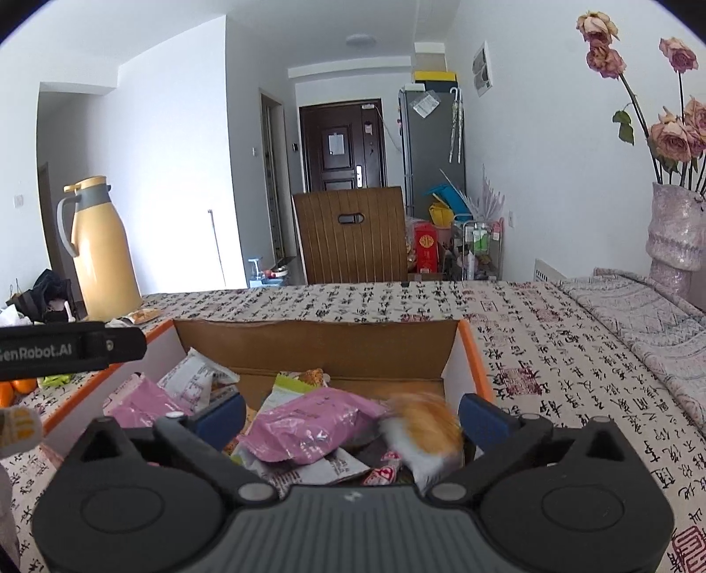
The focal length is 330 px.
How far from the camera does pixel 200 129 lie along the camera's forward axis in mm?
2229

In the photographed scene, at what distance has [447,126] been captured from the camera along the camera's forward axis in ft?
8.097

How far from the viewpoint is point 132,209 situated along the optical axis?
8.387ft

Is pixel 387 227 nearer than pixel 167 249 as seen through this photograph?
Yes

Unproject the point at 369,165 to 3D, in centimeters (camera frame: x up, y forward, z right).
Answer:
(215.3, 426.8, 20.8)

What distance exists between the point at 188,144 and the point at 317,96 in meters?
2.434

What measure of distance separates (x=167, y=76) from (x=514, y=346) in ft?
11.004

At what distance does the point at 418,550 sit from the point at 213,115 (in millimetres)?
2999

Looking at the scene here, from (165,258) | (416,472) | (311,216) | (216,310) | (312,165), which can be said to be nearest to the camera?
(416,472)

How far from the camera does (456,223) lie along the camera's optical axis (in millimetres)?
2067

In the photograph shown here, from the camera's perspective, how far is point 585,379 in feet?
0.942

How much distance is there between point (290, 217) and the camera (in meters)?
3.854

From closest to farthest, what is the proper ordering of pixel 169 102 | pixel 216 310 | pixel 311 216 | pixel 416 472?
pixel 416 472
pixel 216 310
pixel 311 216
pixel 169 102

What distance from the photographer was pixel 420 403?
188 millimetres

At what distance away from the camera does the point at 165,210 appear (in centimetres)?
254.1

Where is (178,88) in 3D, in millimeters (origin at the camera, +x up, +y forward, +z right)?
(2039, 2057, -1555)

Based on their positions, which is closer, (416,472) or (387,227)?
(416,472)

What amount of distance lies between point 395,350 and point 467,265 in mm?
1777

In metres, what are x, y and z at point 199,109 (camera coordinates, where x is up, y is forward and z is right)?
(1.783, 2.152, -1.317)

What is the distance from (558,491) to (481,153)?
254.5cm

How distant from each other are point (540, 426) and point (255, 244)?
10.329ft

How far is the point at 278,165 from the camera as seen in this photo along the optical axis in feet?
11.874

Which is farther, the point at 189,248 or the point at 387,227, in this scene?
the point at 189,248
